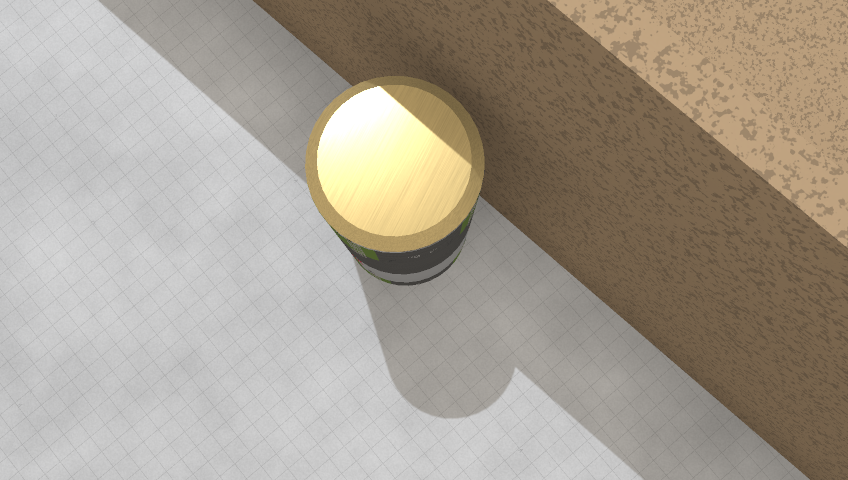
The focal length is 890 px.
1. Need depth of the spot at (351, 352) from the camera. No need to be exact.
Around 384 mm.
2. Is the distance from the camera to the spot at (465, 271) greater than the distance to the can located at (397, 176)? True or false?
True.
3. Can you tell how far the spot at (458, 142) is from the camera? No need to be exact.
Around 259 mm.
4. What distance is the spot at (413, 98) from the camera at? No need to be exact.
Around 261 mm.
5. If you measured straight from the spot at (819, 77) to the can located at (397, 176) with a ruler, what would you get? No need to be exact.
Around 236 mm.
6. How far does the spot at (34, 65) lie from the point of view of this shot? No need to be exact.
Around 402 mm.
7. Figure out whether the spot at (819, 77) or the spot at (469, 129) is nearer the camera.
The spot at (469, 129).
